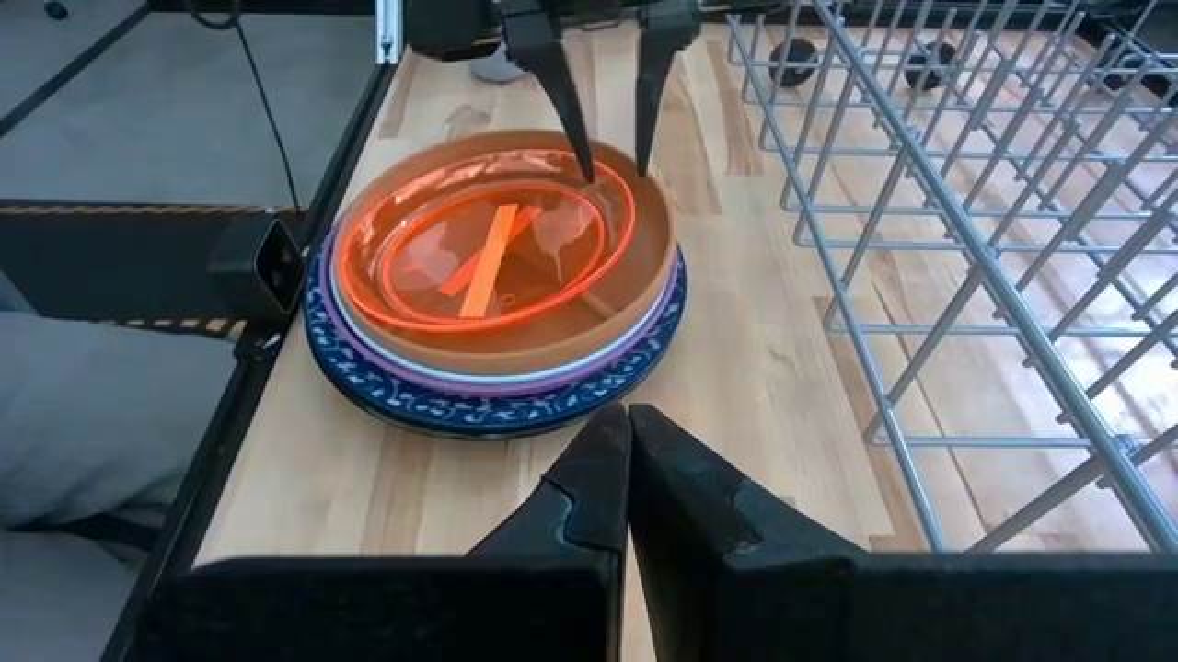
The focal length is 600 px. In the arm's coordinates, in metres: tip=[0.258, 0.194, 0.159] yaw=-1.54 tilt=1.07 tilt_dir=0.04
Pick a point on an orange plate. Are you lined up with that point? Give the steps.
Orange plate: pixel (494, 249)
Where the gripper would land if lowered straight down: (617, 654)
Error right in the picture ≈ -0.064 m
Error up in the picture ≈ 0.190 m
Picture right, in the arm's axes = (cos(yaw), sin(yaw)) = (cos(-1.54), sin(-1.54)) = (0.031, -1.000)
Picture up, in the arm's axes = (-sin(yaw), cos(yaw)) = (1.000, 0.031)
Move = error right × picture right + error up × picture up = -0.064 × (0.031, -1.000) + 0.190 × (1.000, 0.031) = (0.188, 0.070) m
Goal = tip + move = (0.258, 0.194) + (0.188, 0.070) = (0.446, 0.264) m
Distance to move = √(0.188² + 0.070²) = 0.201 m
Lined up (within 0.02 m)? 0.201 ≥ 0.02, so no
